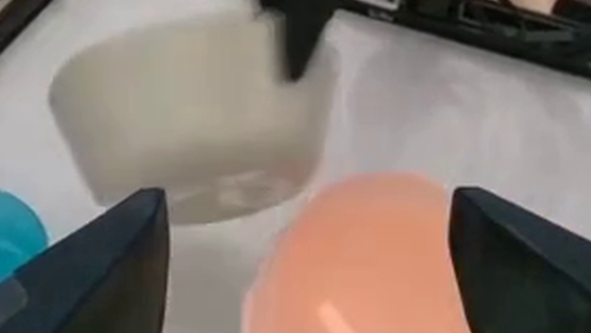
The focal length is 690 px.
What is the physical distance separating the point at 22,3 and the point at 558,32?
22.04 inches

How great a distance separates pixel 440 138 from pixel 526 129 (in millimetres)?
93

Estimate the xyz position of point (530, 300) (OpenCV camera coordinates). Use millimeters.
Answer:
(28, 16, 85)

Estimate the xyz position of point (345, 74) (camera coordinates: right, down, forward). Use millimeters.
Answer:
(47, -91, 674)

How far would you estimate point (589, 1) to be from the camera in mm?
805

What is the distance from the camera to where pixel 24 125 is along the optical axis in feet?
1.826

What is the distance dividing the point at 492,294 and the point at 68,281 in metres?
0.055

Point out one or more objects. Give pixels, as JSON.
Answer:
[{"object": "bowl", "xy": [188, 108]}]

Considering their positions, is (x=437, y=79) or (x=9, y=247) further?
(x=437, y=79)

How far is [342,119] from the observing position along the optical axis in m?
0.634

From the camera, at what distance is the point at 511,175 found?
24.49 inches

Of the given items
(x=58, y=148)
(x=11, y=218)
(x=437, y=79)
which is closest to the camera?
(x=11, y=218)

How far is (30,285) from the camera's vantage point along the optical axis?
0.071 meters

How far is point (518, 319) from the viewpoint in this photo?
88mm

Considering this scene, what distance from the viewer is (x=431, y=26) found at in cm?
73.1

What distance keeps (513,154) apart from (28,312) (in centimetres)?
61.9

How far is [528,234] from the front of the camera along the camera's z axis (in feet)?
0.291

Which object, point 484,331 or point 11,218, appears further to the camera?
point 11,218
